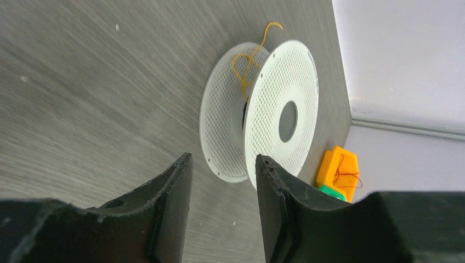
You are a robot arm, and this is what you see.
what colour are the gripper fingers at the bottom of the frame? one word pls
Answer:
Black
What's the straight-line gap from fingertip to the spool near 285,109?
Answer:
The fingertips are 0.171 m from the spool near 285,109.
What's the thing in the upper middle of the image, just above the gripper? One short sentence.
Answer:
It's an empty-looking spool with two round flanges.
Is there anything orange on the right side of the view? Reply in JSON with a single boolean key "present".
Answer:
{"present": true}
